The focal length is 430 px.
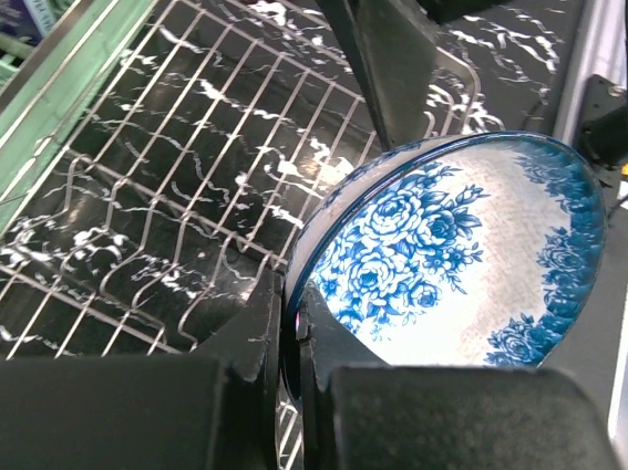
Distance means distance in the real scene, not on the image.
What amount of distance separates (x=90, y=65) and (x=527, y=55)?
0.513 m

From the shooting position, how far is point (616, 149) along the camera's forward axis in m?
0.498

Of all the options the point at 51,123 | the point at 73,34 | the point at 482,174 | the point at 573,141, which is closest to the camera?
the point at 482,174

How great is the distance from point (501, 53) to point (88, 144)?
19.41 inches

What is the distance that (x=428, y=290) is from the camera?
0.599 feet

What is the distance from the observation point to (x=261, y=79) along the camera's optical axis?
45.2 centimetres

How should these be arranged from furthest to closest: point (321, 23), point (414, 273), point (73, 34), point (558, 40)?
point (558, 40), point (321, 23), point (73, 34), point (414, 273)

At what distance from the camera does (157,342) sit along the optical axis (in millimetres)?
365

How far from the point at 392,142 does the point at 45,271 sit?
31.9 centimetres

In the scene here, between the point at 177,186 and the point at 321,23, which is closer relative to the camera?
the point at 177,186

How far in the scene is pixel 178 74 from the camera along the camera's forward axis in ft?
1.408

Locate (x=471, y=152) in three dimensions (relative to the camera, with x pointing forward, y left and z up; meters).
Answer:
(0.147, -0.053, 0.028)

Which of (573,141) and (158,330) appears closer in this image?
(158,330)

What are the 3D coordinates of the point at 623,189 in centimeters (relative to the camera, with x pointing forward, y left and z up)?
(53.1, -37.5, 5.5)

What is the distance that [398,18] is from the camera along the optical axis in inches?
7.37

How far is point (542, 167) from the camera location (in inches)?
5.74

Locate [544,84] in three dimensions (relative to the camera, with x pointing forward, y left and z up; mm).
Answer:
(552, -292, 191)

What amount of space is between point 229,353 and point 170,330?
314 mm

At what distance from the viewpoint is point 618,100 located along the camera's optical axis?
560mm

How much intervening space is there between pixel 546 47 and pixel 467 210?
0.523 m

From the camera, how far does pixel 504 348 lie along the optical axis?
0.177 m

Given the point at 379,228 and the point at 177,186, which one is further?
the point at 177,186

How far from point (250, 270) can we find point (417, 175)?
27.0 cm
